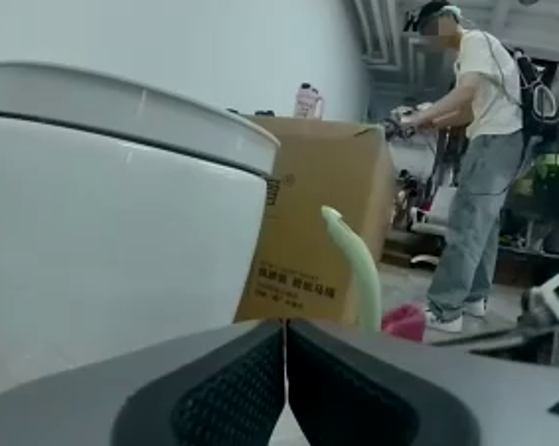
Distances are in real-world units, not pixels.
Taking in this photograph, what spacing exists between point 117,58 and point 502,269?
120.81 inches

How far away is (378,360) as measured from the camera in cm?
8.2

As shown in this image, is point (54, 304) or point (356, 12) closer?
point (54, 304)

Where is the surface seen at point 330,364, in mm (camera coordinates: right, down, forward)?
(15, 43, 88)

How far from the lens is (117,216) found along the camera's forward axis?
190mm

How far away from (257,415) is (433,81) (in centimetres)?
464.0

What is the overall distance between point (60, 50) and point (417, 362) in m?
0.941

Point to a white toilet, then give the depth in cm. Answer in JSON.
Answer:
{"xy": [93, 202], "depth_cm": 18.1}

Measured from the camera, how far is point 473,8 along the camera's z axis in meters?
2.213

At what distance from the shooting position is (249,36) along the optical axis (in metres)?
1.273

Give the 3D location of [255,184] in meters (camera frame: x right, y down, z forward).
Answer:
(-0.021, -0.034, 0.261)

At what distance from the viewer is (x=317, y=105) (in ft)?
3.612

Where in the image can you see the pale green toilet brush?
[352,261]

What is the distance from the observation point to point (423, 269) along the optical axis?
255.2 cm

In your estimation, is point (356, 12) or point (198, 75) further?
point (356, 12)

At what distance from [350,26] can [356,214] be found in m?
2.694

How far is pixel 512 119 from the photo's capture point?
0.961 meters

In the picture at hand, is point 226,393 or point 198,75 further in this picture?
point 198,75

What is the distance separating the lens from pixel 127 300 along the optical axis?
211 millimetres
